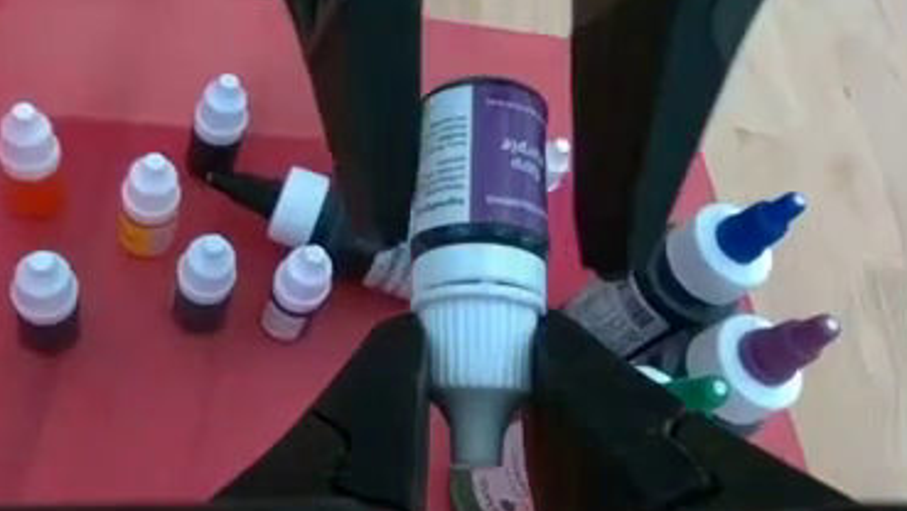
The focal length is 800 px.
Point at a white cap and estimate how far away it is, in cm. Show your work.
Pixel: (43, 291)
Edges: (11, 288), (77, 288)
Span in the image = 77 - 11 = 66 px
True span ≈ 1.7 cm
Distance from the camera = focal length · true span / span in the image = 800 · 1.7 / 66 = 20.6 cm
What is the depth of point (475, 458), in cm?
9.8
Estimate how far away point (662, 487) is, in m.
0.06
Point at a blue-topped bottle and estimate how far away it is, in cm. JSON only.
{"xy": [711, 264], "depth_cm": 22.3}
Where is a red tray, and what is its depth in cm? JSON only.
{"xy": [131, 421], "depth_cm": 24.4}
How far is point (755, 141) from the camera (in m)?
0.40
